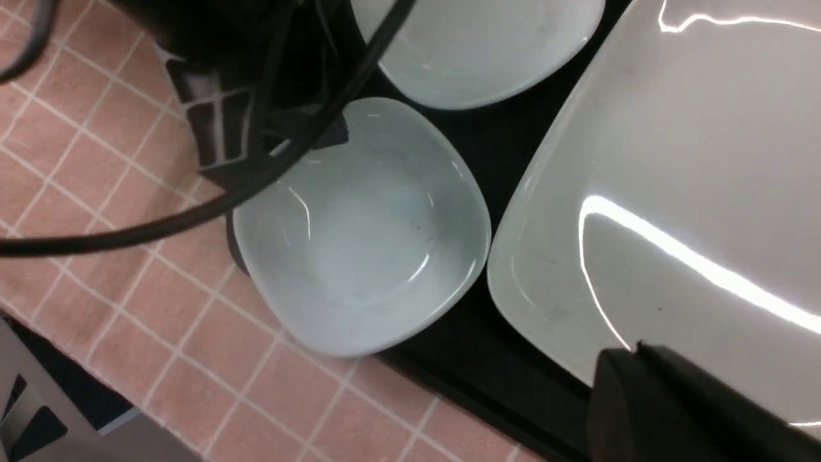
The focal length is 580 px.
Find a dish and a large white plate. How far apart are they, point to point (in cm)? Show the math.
Dish: at (363, 235), depth ~ 33.2 cm
Large white plate: at (657, 249), depth ~ 30.6 cm
Offset in the image plane ~ 15.7 cm
Depth offset = 33.2 - 30.6 = 2.6 cm
Straight-line distance = sqrt(offset in the image plane**2 + depth offset**2) = sqrt(15.7**2 + 2.6**2) = 15.9 cm
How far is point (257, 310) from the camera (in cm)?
33.9
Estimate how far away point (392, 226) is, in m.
0.330
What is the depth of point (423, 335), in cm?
32.2
